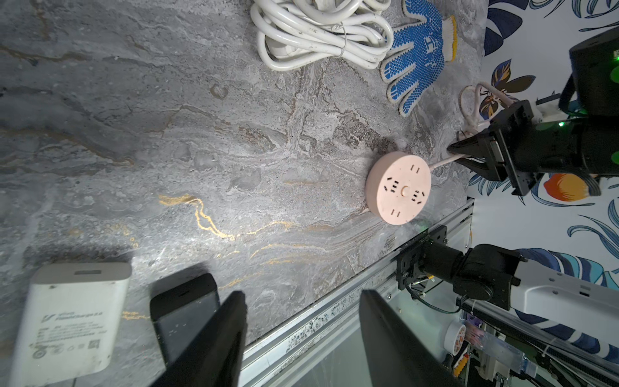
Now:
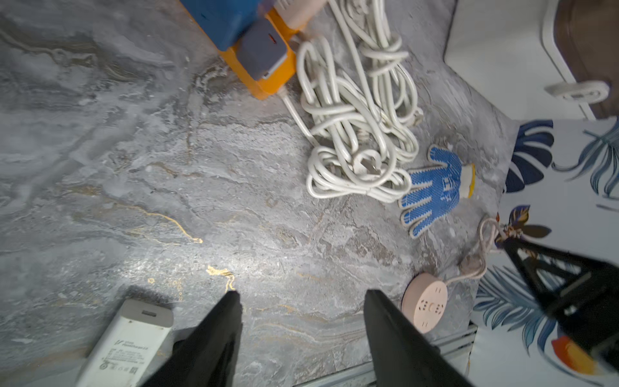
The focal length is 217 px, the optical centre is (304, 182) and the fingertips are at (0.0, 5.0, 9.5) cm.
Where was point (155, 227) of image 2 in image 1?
[41, 153]
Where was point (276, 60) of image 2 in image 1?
out of view
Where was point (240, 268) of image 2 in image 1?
[206, 190]
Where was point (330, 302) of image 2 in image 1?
[332, 207]
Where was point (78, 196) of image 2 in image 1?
out of view
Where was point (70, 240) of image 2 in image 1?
out of view
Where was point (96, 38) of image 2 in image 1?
out of view
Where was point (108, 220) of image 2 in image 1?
out of view
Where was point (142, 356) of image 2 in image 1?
[98, 324]
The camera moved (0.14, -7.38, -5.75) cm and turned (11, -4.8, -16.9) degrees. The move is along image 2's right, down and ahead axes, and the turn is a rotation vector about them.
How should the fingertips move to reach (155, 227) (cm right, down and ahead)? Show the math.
Same point in image 1: (41, 153)
Lens distortion: small
With the camera's turn undone = (41, 153) rotated by (-11, 4.8, 16.9) degrees = (101, 131)
Parallax in y = 131 - 227 = -96 px
Pixels from centre = 131 - 182 = -51 px
Depth = (focal length · move down - pixels from centre · move ahead) / parallax = (217 · (-7.38) - (-51) · (-5.75)) / (-96) = (-1601.46 - 293.25) / (-96) = -1894.71 / (-96) = 19.7 cm
Right of the camera ≈ -13.5 cm
Down from the camera ≈ 3.8 cm
Offset = (right, down, depth) - fingertips = (-13.5, 3.8, 19.7) - (0.0, 5.0, 9.5) = (-13.5, -1.2, 10.2) cm
Between the fingers? no
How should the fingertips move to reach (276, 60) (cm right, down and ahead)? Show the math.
Same point in image 1: out of view, so can't triangulate
Estimated depth ≈ 17.4 cm
Right of the camera ≈ -2.2 cm
Down from the camera ≈ -9.2 cm
Offset = (right, down, depth) - fingertips = (-2.2, -9.2, 17.4) - (0.0, 5.0, 9.5) = (-2.2, -14.2, 7.9) cm
Between the fingers? no
